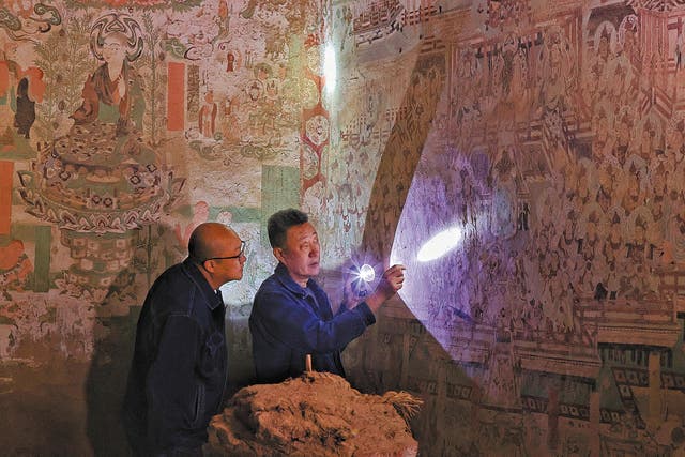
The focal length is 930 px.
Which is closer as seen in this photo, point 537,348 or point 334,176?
point 537,348

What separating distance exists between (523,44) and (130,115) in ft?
8.10

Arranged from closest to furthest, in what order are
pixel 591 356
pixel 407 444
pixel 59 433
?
pixel 407 444, pixel 591 356, pixel 59 433

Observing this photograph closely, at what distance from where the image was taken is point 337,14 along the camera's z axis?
6148 millimetres

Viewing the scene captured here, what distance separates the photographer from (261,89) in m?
6.11

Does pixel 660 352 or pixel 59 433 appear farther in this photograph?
pixel 59 433

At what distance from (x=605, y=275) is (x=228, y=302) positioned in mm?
2660

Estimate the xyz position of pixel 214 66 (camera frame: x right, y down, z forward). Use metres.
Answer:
(-0.82, -1.04, 5.97)

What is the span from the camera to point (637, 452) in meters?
3.90

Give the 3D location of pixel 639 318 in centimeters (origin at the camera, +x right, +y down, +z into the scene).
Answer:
(125, 38, 392)

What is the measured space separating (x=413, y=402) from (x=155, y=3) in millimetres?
3044

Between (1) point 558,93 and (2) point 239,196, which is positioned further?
(2) point 239,196

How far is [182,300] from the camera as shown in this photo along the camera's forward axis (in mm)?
4547

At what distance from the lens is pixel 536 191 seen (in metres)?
4.49

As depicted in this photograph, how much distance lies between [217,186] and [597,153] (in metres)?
2.63

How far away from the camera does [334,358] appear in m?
5.23

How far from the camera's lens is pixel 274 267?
20.1 ft

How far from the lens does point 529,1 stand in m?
4.59

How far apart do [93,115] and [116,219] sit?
646 mm

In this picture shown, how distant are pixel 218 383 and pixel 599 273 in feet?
6.28

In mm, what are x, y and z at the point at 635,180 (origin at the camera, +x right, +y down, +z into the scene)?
(1251, -206, 3986)

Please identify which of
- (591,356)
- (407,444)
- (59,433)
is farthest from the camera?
(59,433)

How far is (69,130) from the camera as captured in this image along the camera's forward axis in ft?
18.2
